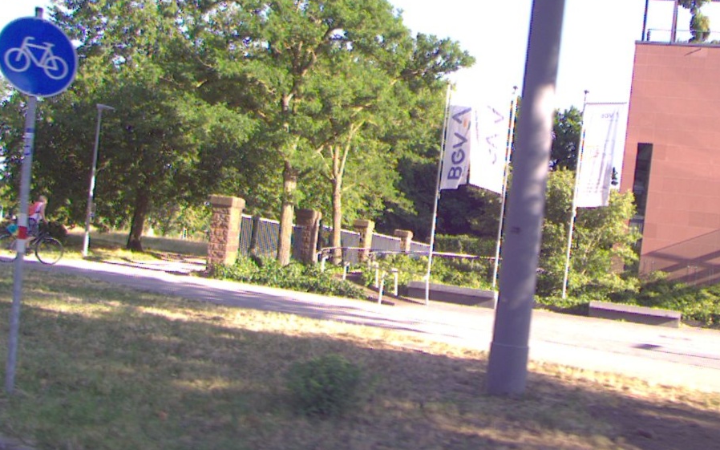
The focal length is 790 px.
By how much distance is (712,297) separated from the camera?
87.4 ft

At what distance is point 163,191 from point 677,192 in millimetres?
23891

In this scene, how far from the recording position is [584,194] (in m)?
23.2

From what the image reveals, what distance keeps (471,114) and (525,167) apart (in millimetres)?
17276

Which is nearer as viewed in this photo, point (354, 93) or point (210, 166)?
point (354, 93)

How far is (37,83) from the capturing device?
21.7 feet

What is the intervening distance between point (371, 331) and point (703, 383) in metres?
5.02

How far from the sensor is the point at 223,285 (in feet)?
68.5

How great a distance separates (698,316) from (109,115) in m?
19.8

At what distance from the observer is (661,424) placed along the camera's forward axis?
724 centimetres

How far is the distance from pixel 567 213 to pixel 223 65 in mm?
12085

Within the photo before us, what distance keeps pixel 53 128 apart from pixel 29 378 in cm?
2269

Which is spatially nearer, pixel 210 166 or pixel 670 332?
pixel 670 332

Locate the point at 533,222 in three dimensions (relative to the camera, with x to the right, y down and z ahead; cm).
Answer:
(179, -3, 800)

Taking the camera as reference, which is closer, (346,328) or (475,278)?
(346,328)

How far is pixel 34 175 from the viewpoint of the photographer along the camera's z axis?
30.3m

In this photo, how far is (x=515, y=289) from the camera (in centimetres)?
798

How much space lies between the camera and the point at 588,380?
9.64 meters

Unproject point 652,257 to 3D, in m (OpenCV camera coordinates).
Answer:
(14.35, 1.52, 37.44)

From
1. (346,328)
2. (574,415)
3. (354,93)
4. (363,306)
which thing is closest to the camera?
(574,415)

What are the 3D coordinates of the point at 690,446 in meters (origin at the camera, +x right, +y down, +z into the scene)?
(2.82, 1.81, 6.38)

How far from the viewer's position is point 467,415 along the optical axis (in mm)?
7017

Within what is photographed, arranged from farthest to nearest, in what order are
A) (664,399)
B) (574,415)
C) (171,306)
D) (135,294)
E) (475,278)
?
(475,278), (135,294), (171,306), (664,399), (574,415)
